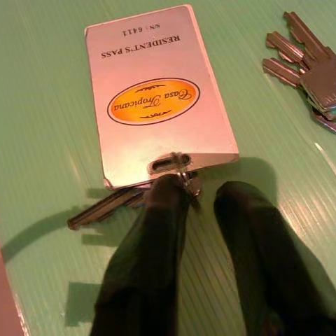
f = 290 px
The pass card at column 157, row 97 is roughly 5.3 cm across.
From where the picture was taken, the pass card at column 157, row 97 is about 11.8 cm away.
